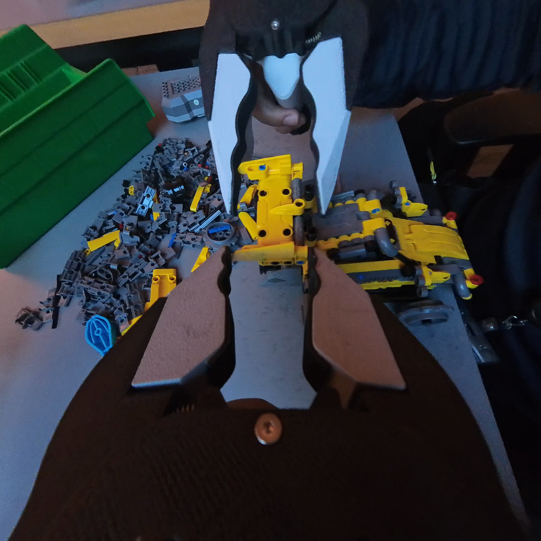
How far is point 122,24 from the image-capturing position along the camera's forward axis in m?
0.363

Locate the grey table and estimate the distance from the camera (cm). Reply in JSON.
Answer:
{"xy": [263, 336], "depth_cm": 22.1}

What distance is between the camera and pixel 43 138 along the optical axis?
24.6 cm

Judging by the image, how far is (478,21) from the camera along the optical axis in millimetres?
194

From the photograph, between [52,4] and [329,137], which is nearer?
[329,137]

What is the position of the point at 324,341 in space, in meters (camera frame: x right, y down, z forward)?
(0.017, 0.023, 0.074)

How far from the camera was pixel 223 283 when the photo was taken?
104 millimetres

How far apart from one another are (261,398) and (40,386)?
0.731ft

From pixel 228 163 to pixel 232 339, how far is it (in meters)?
0.129

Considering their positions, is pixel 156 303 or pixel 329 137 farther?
pixel 329 137

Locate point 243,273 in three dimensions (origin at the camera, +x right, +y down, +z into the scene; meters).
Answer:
(-0.030, 0.003, 0.249)

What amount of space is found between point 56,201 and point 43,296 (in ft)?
0.397

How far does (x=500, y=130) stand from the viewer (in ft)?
1.065

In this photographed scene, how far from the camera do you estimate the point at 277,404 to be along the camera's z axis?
0.197 m

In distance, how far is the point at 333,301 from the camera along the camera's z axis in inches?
3.56

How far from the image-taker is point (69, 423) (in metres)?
0.054

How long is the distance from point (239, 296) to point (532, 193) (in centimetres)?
30.6
